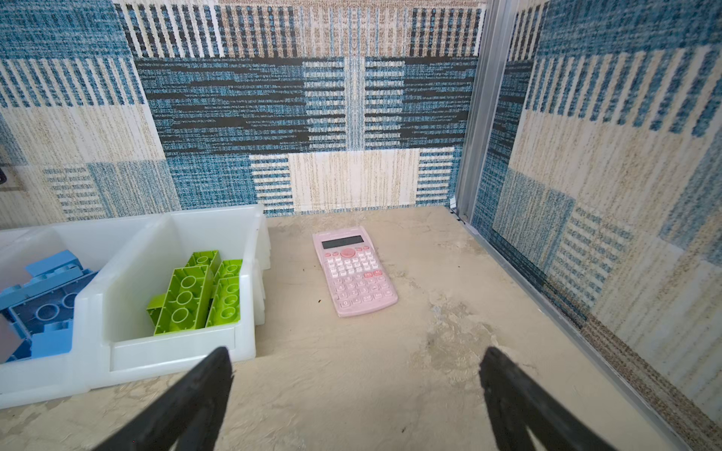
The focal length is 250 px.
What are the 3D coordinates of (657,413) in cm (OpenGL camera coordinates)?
(28.5, -17.0, -24.0)

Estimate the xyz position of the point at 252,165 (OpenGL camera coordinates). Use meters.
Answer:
(-0.194, 0.100, -0.473)

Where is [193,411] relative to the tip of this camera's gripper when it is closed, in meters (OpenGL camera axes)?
(-0.047, -0.001, 0.020)

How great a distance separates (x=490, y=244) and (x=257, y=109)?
485 mm

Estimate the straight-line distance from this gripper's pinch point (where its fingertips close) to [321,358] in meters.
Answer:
0.166

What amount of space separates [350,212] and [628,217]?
1.222 ft

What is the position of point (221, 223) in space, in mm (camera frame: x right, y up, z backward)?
(-176, -1, -329)

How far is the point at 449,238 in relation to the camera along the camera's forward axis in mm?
417

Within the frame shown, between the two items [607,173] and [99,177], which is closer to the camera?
[607,173]

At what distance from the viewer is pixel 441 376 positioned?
227 millimetres

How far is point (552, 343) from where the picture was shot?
253mm

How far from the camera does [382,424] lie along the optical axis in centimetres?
19.5

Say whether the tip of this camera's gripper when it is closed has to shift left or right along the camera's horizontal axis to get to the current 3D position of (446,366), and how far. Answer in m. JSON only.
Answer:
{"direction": "right", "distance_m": 0.084}

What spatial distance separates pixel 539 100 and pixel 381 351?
374 mm

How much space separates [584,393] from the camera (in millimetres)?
214

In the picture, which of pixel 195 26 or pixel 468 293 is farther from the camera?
pixel 195 26

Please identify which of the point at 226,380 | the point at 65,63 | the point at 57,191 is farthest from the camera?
the point at 57,191

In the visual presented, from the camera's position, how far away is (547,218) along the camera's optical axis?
355 mm

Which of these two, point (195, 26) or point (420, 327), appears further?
point (195, 26)

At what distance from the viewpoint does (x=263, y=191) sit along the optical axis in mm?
496

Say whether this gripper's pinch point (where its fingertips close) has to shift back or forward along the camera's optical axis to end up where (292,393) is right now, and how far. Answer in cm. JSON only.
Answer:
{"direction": "forward", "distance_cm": 12.1}

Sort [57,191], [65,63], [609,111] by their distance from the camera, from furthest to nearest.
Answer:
1. [57,191]
2. [65,63]
3. [609,111]

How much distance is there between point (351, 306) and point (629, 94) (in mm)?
343

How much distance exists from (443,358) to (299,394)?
0.440ft

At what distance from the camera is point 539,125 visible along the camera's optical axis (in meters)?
0.355

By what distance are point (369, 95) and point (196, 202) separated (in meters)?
0.375

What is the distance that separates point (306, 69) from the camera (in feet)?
1.373
